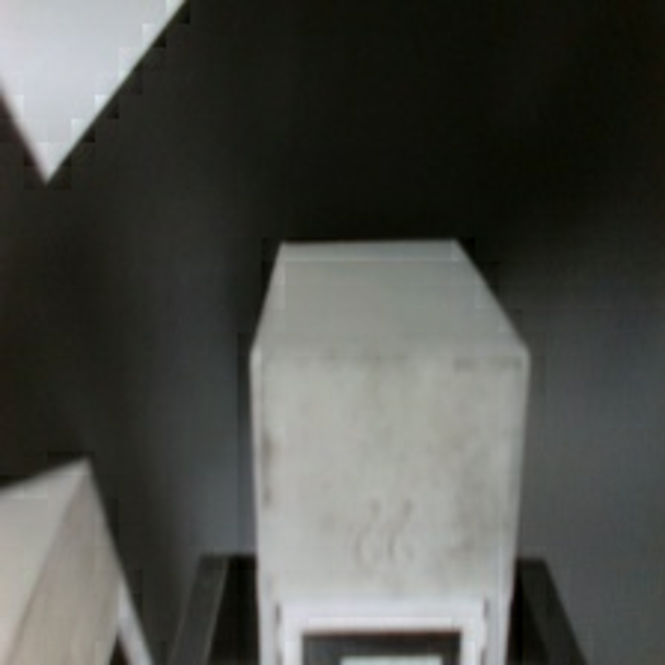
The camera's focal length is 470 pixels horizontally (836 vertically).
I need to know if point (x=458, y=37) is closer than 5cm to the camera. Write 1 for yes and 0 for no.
0
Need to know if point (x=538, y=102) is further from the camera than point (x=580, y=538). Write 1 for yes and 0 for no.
0
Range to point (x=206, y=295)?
8.5cm
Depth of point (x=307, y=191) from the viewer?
8.0cm
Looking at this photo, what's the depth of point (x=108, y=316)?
8.6cm
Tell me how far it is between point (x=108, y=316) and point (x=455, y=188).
6.4cm
